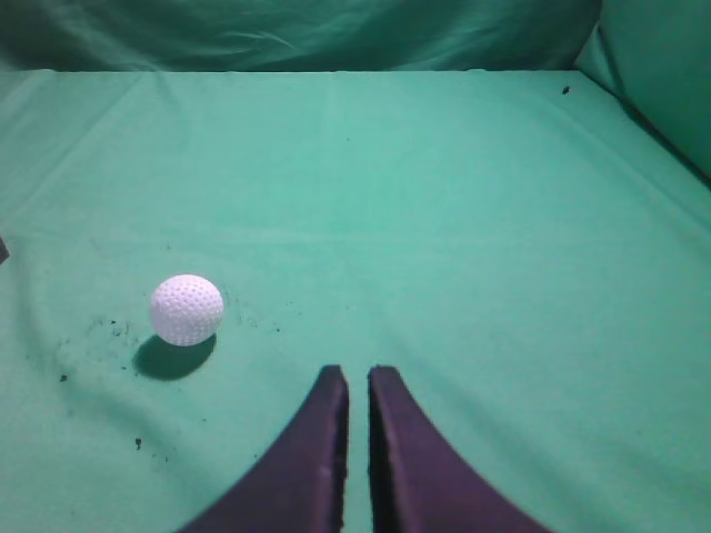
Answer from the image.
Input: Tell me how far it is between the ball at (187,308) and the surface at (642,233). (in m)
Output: 0.316 m
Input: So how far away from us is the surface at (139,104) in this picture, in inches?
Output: 23.8 in
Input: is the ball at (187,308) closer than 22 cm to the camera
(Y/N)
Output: N
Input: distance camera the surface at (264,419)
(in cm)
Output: 27.4 cm
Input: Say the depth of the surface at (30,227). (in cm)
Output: 41.6 cm
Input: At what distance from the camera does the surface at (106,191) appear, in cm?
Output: 45.6 cm
